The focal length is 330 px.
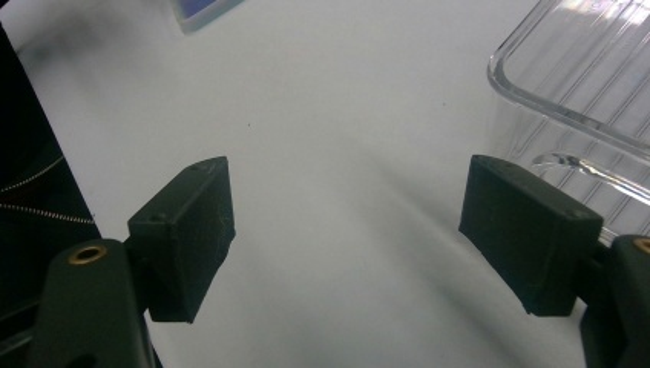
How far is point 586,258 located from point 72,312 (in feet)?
0.31

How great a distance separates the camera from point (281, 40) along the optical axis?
0.743 ft

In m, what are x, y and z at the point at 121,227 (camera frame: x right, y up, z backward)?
(-0.125, -0.027, -0.204)

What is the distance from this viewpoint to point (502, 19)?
17.6 cm

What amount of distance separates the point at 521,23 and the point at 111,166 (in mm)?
267

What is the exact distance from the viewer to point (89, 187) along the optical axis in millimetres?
229

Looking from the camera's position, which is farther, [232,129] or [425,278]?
[232,129]

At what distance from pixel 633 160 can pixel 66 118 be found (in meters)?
0.37

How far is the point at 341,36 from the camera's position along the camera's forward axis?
0.688ft

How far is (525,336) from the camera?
0.12 meters

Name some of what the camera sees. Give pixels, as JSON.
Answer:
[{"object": "clear plastic tray", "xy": [583, 69]}, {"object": "iridescent case", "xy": [203, 13]}]

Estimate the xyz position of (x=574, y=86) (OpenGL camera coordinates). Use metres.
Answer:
(0.112, 0.043, -0.148)

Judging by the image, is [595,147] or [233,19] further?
[233,19]

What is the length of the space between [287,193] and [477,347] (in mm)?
107

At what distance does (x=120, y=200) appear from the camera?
214 millimetres

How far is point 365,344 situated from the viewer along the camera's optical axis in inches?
5.26

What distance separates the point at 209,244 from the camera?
0.297 feet

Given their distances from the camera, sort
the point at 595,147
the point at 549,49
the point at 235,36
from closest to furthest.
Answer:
1. the point at 595,147
2. the point at 549,49
3. the point at 235,36
